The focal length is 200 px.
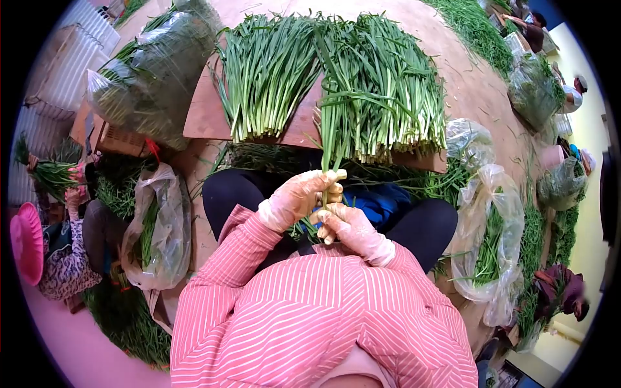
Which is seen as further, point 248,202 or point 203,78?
point 203,78

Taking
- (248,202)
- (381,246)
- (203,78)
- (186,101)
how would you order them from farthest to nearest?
1. (186,101)
2. (203,78)
3. (248,202)
4. (381,246)

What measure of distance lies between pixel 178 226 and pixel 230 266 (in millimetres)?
619

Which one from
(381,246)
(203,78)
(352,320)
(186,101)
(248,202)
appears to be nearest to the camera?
(352,320)

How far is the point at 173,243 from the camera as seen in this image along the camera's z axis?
696mm

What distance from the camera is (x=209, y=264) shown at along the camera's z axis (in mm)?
290

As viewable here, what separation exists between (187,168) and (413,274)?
976 millimetres

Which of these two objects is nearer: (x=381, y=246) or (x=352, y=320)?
(x=352, y=320)

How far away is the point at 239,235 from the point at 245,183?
0.133m

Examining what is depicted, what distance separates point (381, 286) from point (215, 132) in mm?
515

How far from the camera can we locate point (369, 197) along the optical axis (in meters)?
0.547

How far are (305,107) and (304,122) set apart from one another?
41 millimetres

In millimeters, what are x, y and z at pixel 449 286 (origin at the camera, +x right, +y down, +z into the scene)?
(767, 506, 838)

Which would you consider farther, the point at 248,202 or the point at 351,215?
the point at 248,202

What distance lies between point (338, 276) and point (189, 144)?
92.2 cm

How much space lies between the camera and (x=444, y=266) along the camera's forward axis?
80.7cm

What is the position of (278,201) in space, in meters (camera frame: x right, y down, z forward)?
(-0.054, 0.008, 0.311)

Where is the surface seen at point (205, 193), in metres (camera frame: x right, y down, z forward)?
(-0.213, -0.006, 0.351)

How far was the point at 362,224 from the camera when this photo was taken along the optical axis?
1.066ft

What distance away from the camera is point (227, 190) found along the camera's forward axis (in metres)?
0.371

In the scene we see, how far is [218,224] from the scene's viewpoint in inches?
13.96

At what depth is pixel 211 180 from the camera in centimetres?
36.0

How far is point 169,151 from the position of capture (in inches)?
32.85
